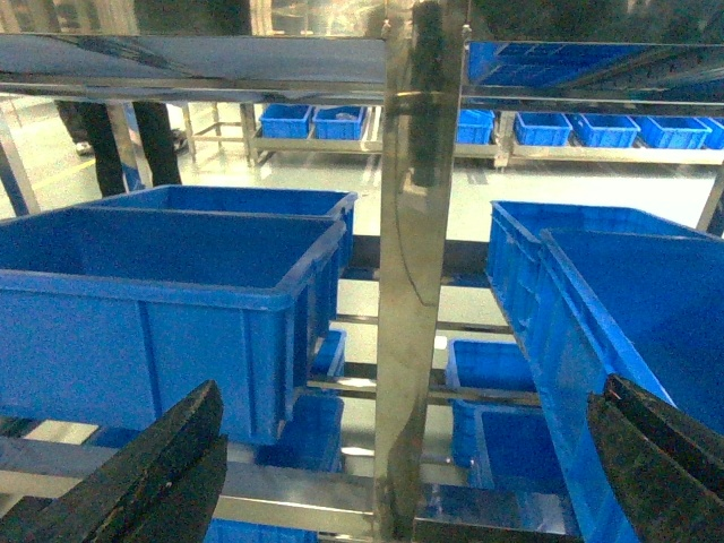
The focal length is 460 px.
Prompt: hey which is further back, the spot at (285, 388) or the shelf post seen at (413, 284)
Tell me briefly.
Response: the spot at (285, 388)

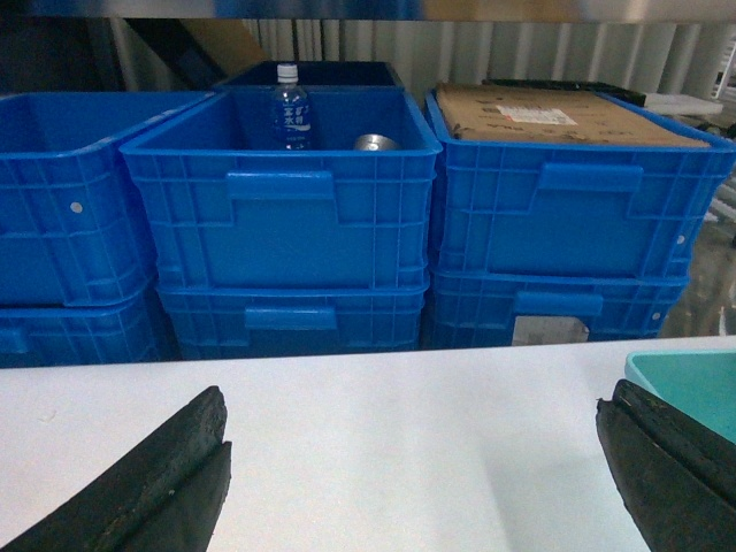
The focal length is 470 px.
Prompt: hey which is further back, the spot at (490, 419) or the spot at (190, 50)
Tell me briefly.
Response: the spot at (190, 50)

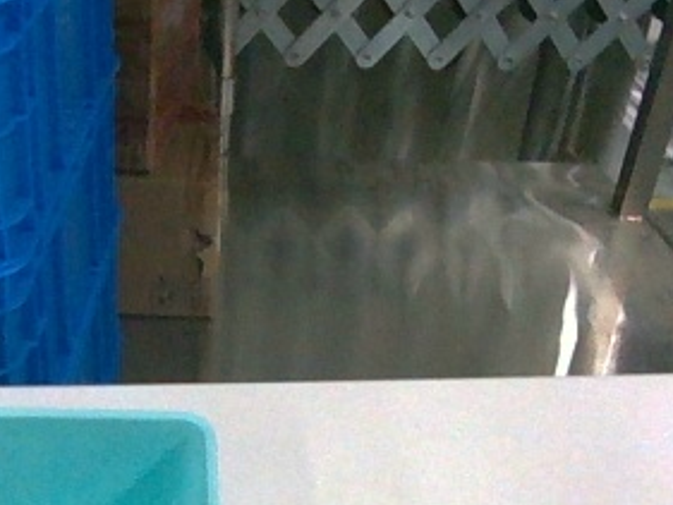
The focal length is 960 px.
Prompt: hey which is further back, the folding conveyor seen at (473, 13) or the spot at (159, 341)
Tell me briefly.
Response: the folding conveyor seen at (473, 13)

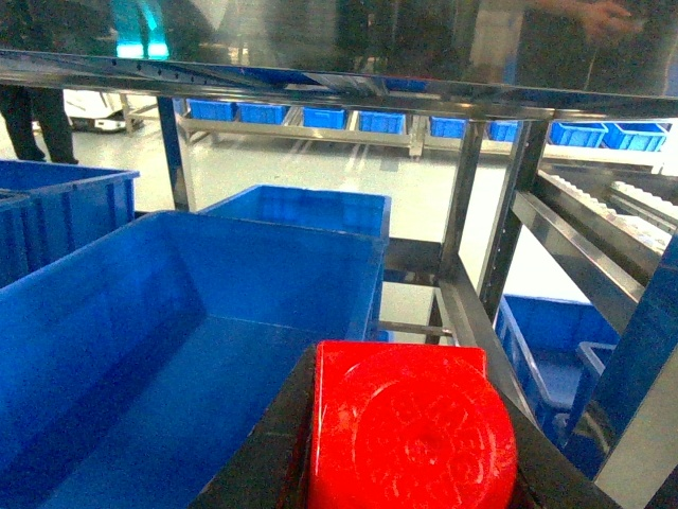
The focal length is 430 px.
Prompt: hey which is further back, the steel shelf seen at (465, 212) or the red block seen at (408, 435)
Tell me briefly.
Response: the steel shelf

